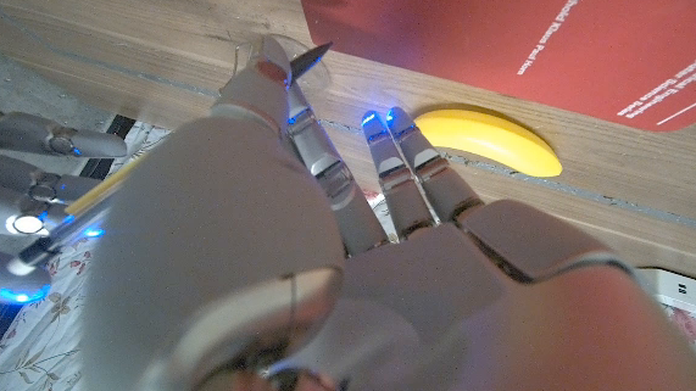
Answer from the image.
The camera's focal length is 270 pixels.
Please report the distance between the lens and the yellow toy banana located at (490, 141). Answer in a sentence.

The distance between the lens and the yellow toy banana located at (490, 141) is 25.3 cm.

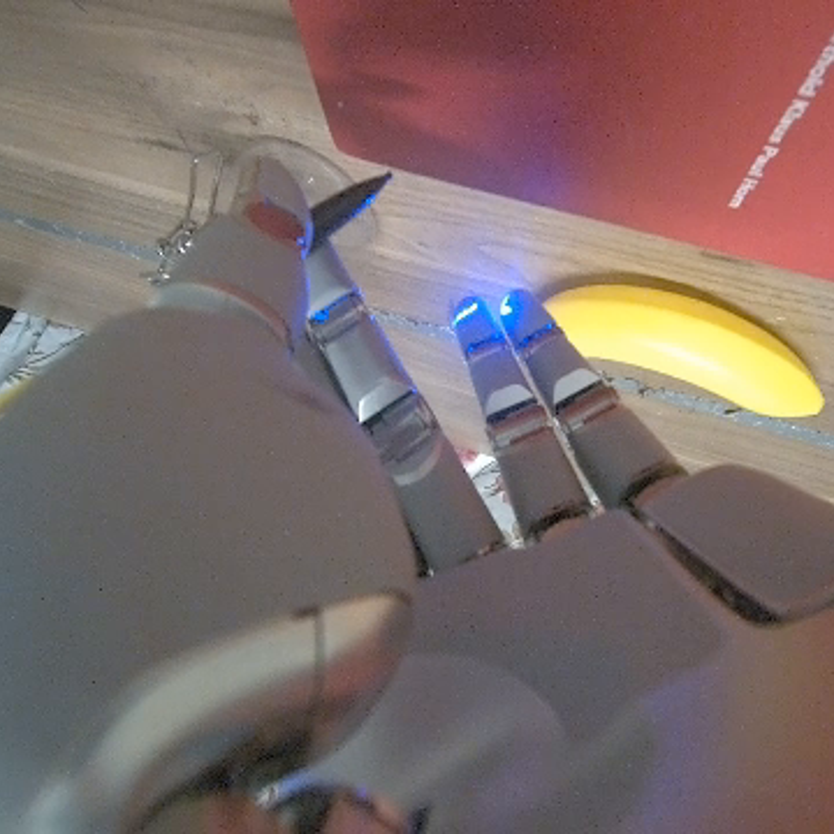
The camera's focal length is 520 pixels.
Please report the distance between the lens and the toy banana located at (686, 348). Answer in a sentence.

The distance between the lens and the toy banana located at (686, 348) is 24.8 cm.

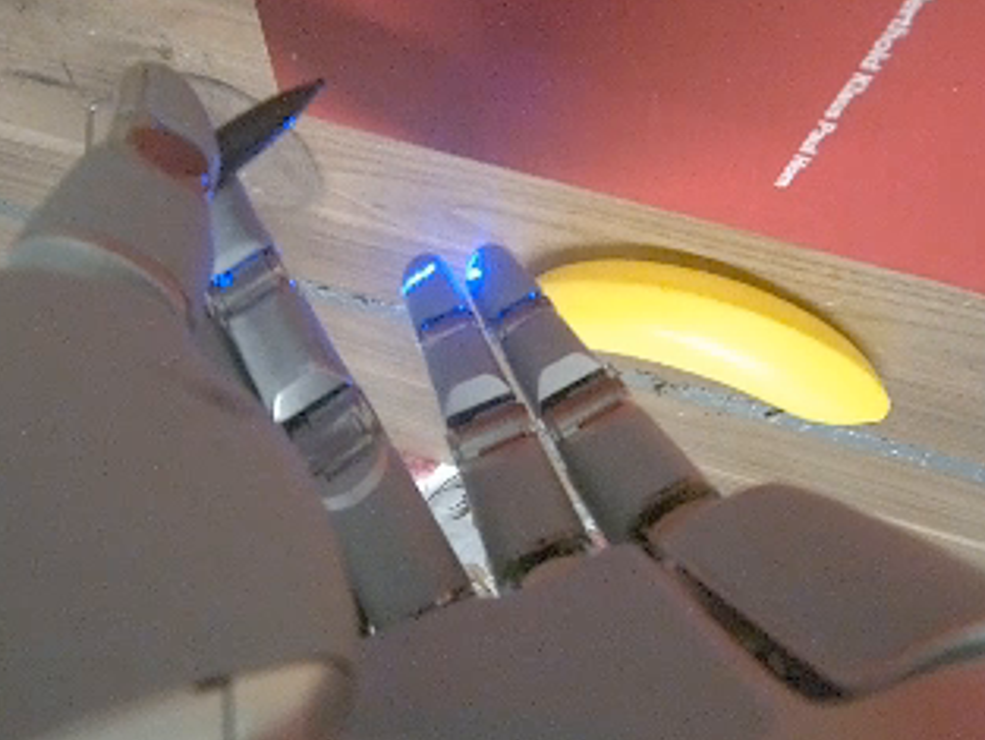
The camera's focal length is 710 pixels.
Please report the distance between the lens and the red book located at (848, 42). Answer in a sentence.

The distance between the lens and the red book located at (848, 42) is 13.7 cm.

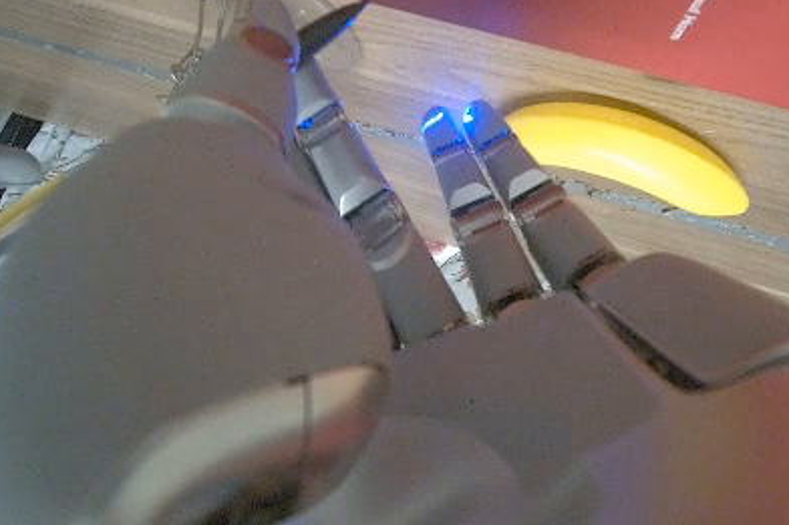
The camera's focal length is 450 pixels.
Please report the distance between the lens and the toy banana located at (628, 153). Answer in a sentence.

The distance between the lens and the toy banana located at (628, 153) is 24.8 cm.

